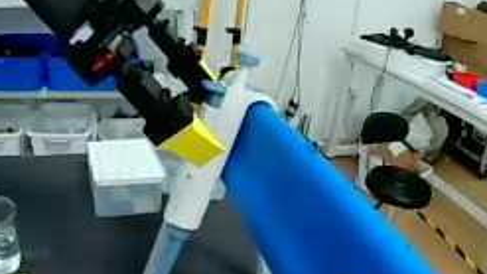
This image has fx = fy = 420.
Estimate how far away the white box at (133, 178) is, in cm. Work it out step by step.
Real size ≈ 10.3 cm
Opposite edges: (91, 178), (162, 178)
Size in pixels = 162 - 91 = 71 px
Depth = focal length × real size / size in pixels = 420 × 10.3 / 71 = 60.9 cm
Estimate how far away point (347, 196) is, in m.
0.190
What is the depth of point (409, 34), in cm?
205.3
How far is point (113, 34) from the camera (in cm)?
23.4
